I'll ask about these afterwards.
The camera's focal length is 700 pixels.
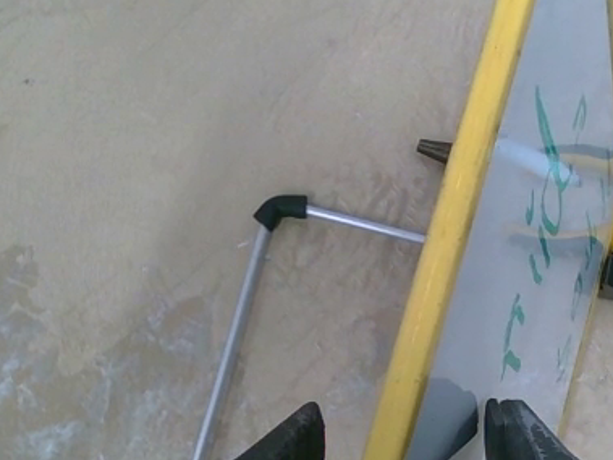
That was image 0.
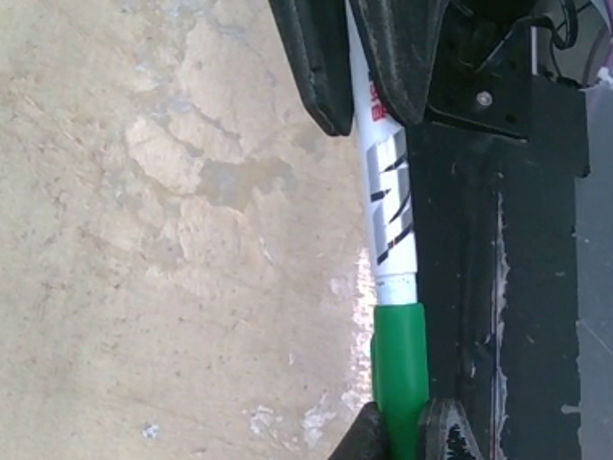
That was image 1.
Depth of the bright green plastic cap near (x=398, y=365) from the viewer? The camera is 14.2 cm from the bright green plastic cap near (x=398, y=365).
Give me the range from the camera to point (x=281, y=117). 38.2 cm.
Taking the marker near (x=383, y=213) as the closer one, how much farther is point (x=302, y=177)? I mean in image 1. Depth difference is 22.5 cm.
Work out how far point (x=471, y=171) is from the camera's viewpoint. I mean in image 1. Somewhere near 39.1 cm.
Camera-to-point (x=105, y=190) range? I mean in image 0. Around 35.0 cm.
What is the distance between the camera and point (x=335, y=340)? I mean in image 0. It's roughly 31.9 cm from the lens.
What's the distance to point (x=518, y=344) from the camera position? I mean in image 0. 16.2 cm from the camera.
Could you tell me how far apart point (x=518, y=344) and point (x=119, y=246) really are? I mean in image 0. I get 22.6 cm.
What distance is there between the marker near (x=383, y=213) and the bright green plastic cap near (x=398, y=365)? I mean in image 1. They're about 3.2 cm apart.
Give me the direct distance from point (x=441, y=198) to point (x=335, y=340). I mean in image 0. About 22.1 cm apart.
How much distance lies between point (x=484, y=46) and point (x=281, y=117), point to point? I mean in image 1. My estimate is 13.2 cm.
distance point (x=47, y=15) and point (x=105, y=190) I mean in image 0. About 9.3 cm, straight-line.
